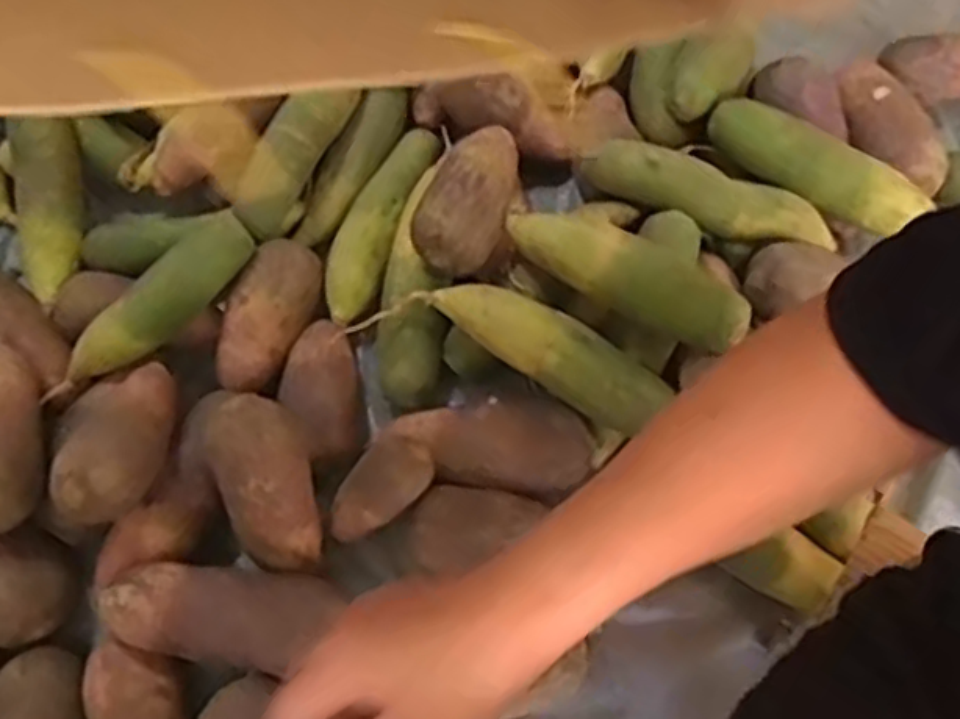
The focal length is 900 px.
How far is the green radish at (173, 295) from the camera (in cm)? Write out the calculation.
Edge pixels: (73, 381), (242, 224)
Physical span ~ 19.2 cm
Span in pixels = sqrt((242 - 73)**2 + (381 - 224)**2) = 231 px
Depth = focal length * physical span / span in pixels = 900 * 19.2 / 231 = 74.8 cm
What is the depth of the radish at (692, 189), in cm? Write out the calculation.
Edge pixels: (588, 155), (835, 246)
Physical span ~ 22.3 cm
Span in pixels = sqrt((835 - 588)**2 + (246 - 155)**2) = 263 px
Depth = focal length * physical span / span in pixels = 900 * 22.3 / 263 = 76.3 cm
